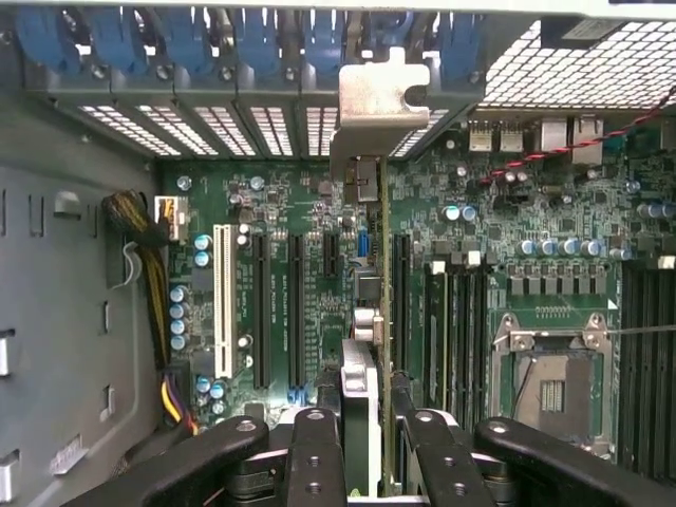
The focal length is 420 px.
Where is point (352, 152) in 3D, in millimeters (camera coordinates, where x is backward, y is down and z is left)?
(-124, -32, -5)

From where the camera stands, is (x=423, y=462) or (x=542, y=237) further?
(x=542, y=237)

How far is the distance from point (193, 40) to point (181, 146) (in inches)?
3.79

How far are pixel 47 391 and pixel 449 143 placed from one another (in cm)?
22.3

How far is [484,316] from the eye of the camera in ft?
0.82

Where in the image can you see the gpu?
[385, 265]

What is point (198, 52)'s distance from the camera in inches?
4.88

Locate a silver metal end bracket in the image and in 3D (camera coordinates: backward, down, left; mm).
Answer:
[382, 100], at (-103, -39, -11)

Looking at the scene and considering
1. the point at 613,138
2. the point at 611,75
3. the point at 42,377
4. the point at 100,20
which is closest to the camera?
the point at 100,20

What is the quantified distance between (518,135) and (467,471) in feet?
0.68

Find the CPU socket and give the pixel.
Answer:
(550, 371)

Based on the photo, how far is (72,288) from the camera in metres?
0.16

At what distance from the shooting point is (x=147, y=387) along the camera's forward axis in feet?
0.76

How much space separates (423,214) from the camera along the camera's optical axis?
0.25 metres

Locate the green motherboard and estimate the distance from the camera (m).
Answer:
(284,201), 0.247 m

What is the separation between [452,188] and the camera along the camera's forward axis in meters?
0.25

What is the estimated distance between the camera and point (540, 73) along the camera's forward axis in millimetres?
172

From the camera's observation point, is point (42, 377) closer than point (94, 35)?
No

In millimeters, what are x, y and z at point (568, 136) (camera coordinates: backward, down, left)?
(-227, -67, -128)

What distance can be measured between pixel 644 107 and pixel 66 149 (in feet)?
0.90

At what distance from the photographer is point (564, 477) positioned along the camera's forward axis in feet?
0.27
